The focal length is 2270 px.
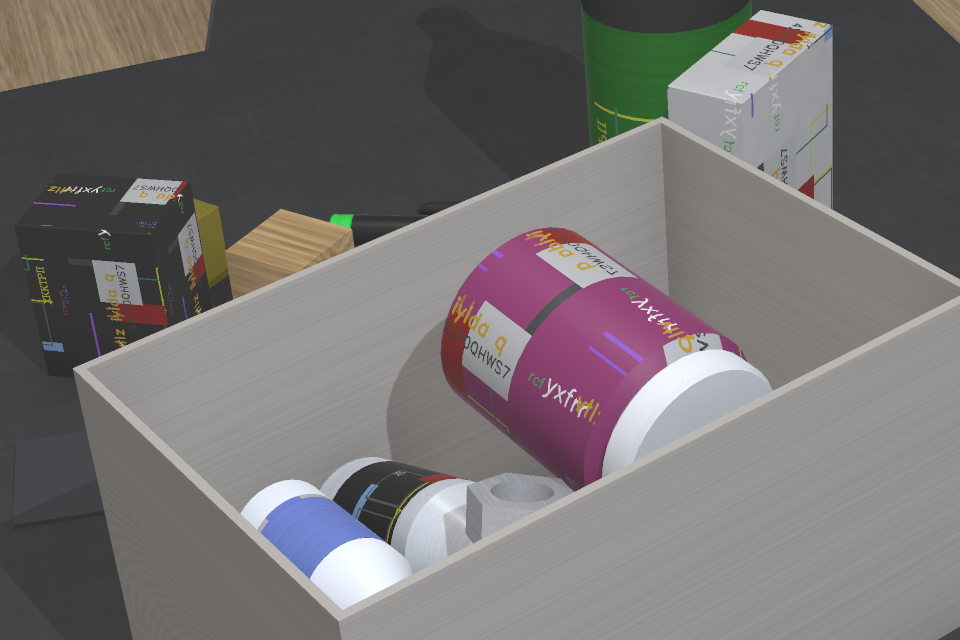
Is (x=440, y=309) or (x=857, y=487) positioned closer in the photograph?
(x=857, y=487)

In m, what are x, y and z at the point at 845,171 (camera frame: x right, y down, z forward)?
(0.212, -0.086, 1.315)

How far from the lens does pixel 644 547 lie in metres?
0.836

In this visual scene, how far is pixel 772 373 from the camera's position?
103.2cm

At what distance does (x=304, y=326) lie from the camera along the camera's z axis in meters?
0.957

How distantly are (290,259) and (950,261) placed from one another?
0.355 metres

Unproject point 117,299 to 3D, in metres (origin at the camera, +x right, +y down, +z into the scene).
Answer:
(-0.186, -0.011, 1.164)

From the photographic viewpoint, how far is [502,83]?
56.86 inches

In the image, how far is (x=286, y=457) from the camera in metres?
0.982

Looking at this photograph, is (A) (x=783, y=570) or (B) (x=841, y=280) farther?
(B) (x=841, y=280)

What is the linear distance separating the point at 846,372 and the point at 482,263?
15.5 centimetres

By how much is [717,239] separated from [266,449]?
22.6cm

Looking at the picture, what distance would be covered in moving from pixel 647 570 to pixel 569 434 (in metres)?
0.062

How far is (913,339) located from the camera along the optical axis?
879 millimetres

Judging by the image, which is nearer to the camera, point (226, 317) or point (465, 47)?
point (226, 317)

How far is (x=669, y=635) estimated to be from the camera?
0.867 metres

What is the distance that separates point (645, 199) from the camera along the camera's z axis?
1.044 m
